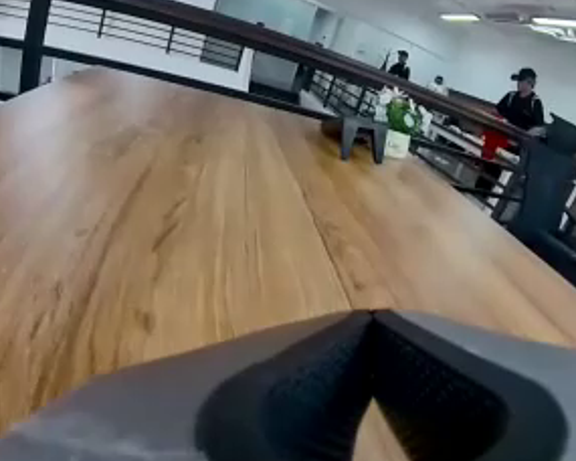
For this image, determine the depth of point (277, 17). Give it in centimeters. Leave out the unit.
480.4
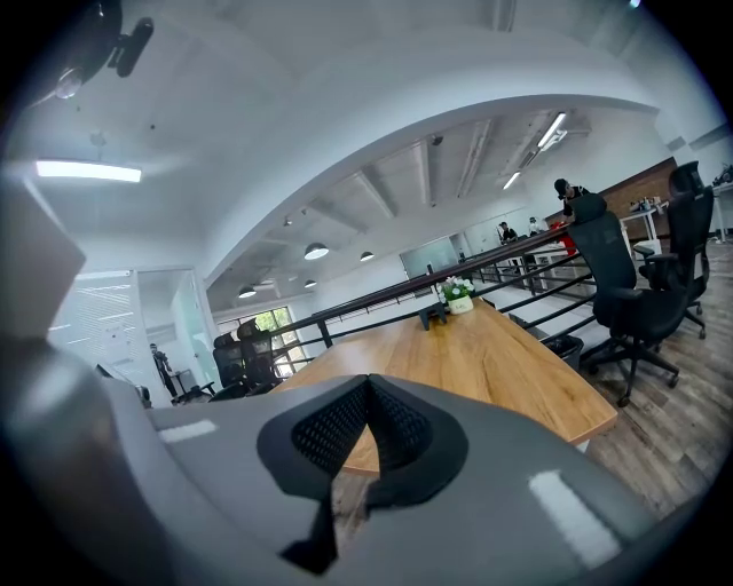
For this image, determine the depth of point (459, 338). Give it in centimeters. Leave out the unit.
58.2
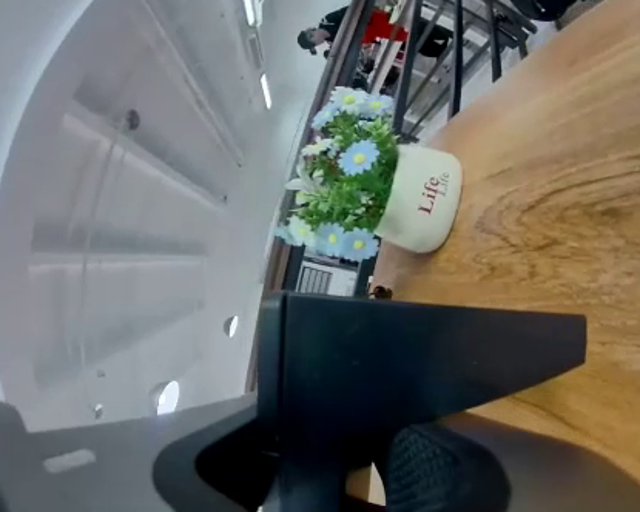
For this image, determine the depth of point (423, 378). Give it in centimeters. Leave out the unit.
6.9
